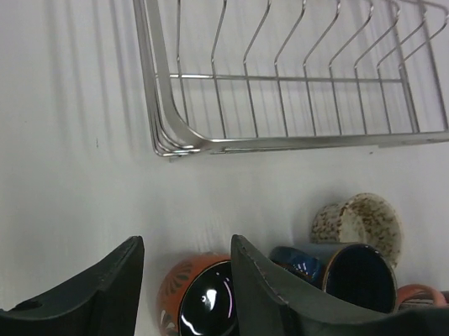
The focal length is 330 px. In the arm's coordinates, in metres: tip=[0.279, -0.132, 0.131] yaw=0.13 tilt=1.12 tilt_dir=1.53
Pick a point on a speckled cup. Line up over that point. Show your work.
Speckled cup: at (366, 218)
Where the gripper would land: (141, 256)
Error right in the image ~ 0.214 m
Error up in the image ~ 0.040 m
Image right, in the arm's axes = (cos(yaw), sin(yaw)) = (cos(0.13), sin(0.13)) = (0.992, 0.130)
Image up, in the arm's axes = (-sin(yaw), cos(yaw)) = (-0.130, 0.992)
Move = error right * image right + error up * image up = 0.214 * (0.992, 0.130) + 0.040 * (-0.130, 0.992) = (0.207, 0.068) m
Goal = tip + move = (0.279, -0.132) + (0.207, 0.068) = (0.486, -0.064) m
Distance to move = sqrt(0.207**2 + 0.068**2) = 0.218 m
Lined up already (within 0.02 m)? 0.218 >= 0.02, so no
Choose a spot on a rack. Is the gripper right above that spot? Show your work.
Rack: at (256, 75)
Where the gripper would land: (141, 256)
Error right in the image ~ 0.099 m
Error up in the image ~ 0.168 m
Image right, in the arm's axes = (cos(yaw), sin(yaw)) = (cos(0.13), sin(0.13)) = (0.992, 0.130)
Image up, in the arm's axes = (-sin(yaw), cos(yaw)) = (-0.130, 0.992)
Move = error right * image right + error up * image up = 0.099 * (0.992, 0.130) + 0.168 * (-0.130, 0.992) = (0.076, 0.180) m
Goal = tip + move = (0.279, -0.132) + (0.076, 0.180) = (0.355, 0.048) m
Distance to move = sqrt(0.076**2 + 0.180**2) = 0.195 m
Lined up (within 0.02 m)? 0.195 >= 0.02, so no
